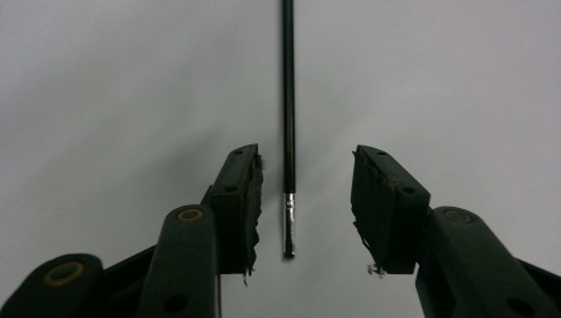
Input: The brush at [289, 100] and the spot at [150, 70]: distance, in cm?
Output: 6.9
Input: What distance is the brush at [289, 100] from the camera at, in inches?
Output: 5.6
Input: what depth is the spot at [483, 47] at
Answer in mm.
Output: 147
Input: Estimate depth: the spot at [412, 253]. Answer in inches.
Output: 3.0
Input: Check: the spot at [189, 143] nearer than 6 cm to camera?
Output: No
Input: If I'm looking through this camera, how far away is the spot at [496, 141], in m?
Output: 0.150
